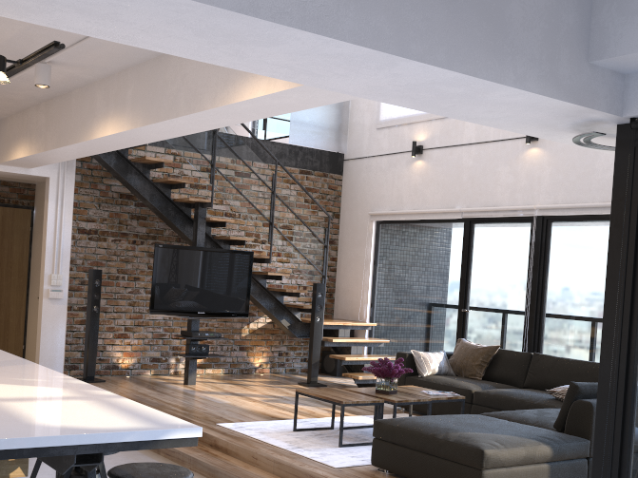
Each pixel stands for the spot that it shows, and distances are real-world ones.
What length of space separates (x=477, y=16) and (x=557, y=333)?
586 centimetres

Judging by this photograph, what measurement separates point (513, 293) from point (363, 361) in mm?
1994

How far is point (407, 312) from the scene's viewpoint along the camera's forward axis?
10.2 metres

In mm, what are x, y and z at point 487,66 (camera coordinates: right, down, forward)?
(628, -644, 3217)

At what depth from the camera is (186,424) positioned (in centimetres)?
303

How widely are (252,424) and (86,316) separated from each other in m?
3.14

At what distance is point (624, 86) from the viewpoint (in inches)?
146

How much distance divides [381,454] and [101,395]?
249cm

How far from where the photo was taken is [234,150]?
9.29 metres

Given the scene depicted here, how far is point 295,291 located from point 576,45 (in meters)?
6.61

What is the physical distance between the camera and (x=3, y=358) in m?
4.63

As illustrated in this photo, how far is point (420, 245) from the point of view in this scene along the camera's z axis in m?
10.2

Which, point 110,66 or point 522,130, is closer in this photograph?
point 522,130

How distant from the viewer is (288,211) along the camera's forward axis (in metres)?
9.72

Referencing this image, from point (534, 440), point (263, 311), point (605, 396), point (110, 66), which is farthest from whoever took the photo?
point (263, 311)

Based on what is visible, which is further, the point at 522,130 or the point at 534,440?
the point at 534,440

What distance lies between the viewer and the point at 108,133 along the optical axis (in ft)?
20.5

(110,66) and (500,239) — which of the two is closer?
(110,66)

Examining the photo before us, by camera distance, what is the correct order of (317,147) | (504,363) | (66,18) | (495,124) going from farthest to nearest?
(317,147), (504,363), (495,124), (66,18)

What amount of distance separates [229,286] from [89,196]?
1.84 m

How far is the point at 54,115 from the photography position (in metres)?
7.27

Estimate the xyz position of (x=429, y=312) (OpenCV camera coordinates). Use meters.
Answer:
(1.30, 0.87, 9.94)

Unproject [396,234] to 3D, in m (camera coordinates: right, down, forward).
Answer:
(0.97, -0.05, 10.52)
